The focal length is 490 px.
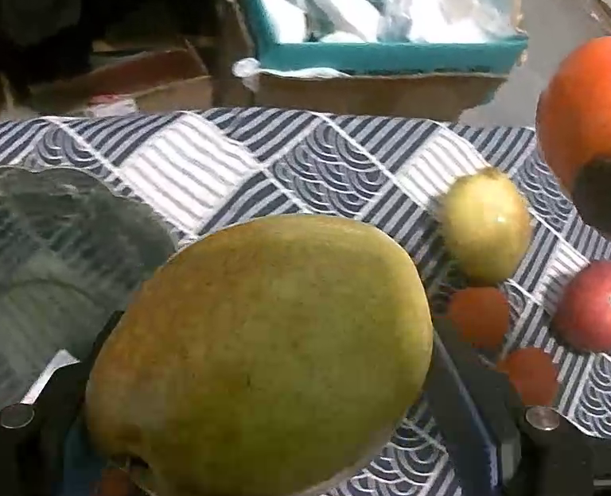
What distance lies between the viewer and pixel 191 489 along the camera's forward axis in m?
0.08

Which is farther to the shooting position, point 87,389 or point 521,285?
point 521,285

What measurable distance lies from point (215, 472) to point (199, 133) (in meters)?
0.30

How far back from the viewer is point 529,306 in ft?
1.17

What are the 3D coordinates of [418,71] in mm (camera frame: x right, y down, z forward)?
(136, -204, 538)

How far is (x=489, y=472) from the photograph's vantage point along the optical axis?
0.07 m

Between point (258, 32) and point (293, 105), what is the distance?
94 millimetres

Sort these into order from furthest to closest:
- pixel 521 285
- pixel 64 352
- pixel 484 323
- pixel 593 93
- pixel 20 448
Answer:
pixel 521 285, pixel 484 323, pixel 64 352, pixel 593 93, pixel 20 448

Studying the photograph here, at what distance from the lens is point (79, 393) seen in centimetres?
8.4

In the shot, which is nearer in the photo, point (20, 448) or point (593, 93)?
point (20, 448)

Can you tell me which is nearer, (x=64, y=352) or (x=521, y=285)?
(x=64, y=352)

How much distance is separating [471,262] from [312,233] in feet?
0.83

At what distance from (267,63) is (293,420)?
0.47 m

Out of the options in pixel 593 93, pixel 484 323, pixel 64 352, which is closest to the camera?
pixel 593 93

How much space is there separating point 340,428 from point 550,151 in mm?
93

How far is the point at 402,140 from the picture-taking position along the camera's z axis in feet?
1.25

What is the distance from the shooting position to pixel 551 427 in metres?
0.08

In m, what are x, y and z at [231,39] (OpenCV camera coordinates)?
(-0.093, -0.261, 0.569)

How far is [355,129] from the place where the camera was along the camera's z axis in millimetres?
376

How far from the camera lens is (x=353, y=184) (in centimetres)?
36.5

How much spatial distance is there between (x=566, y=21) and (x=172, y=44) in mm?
1359

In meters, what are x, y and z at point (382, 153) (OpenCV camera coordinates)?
(0.061, -0.073, 0.375)

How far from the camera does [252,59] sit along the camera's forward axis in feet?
1.66
